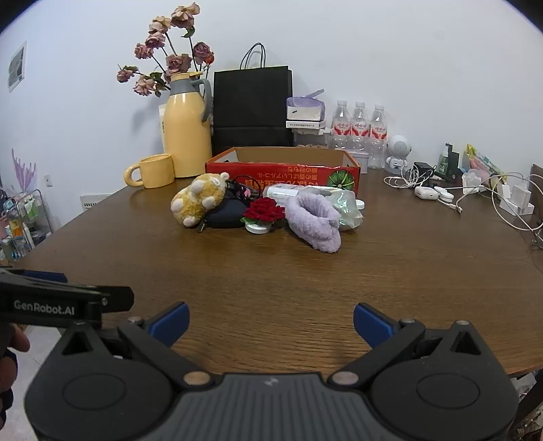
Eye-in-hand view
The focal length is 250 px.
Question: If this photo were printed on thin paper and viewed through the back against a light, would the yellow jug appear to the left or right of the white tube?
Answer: right

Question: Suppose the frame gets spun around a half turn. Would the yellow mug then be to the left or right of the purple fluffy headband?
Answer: right

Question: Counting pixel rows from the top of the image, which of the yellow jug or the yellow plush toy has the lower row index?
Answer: the yellow jug

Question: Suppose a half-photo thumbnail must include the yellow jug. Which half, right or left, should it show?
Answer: left

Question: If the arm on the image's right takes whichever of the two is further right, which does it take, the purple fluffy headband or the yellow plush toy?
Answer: the purple fluffy headband

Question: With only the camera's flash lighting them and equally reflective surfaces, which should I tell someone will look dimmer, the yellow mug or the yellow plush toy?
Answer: the yellow mug

